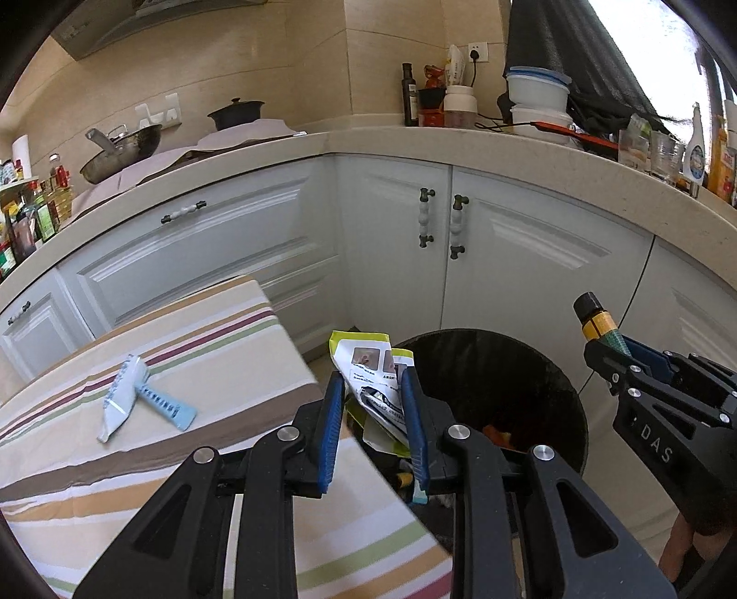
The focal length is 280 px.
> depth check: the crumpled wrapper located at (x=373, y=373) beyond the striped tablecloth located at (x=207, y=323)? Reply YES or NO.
NO
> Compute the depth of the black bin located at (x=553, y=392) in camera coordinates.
roughly 29.5 centimeters
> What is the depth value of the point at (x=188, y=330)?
roughly 29.3 centimeters
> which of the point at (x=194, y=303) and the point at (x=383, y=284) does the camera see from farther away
the point at (x=383, y=284)
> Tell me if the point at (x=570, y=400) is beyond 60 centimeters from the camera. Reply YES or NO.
NO
